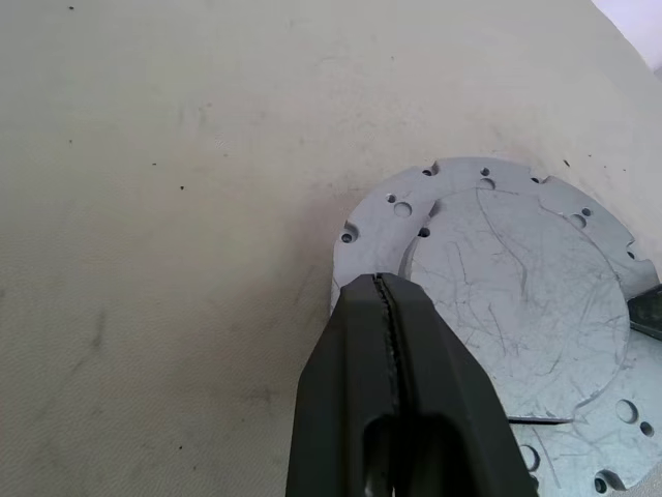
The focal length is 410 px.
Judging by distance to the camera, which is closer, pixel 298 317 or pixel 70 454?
pixel 70 454

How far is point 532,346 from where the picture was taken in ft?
0.327

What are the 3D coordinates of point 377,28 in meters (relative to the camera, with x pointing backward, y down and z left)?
(-0.206, -0.115, -0.024)

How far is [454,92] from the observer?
0.206 m

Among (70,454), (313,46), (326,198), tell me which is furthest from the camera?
(313,46)

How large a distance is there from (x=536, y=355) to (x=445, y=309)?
0.080ft

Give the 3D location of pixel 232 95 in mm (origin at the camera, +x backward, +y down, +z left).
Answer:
(-150, -59, 36)

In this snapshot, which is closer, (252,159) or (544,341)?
(544,341)

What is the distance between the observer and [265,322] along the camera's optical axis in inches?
4.56

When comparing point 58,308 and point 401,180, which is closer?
point 58,308

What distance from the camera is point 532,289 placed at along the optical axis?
107mm

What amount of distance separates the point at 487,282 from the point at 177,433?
86 millimetres

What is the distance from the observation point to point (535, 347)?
100 mm

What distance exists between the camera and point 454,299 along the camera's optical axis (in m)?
0.104

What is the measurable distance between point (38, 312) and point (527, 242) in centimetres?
12.8

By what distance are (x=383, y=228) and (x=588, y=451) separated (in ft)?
0.237

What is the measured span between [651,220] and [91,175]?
268 millimetres

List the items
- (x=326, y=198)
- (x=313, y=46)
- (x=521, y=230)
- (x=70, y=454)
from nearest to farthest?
(x=70, y=454)
(x=521, y=230)
(x=326, y=198)
(x=313, y=46)

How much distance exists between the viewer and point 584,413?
0.096 metres

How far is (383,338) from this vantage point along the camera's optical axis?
0.224 ft

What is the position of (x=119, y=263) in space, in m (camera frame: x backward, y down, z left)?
(-0.109, 0.003, 0.057)

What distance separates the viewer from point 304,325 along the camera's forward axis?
11.9 cm
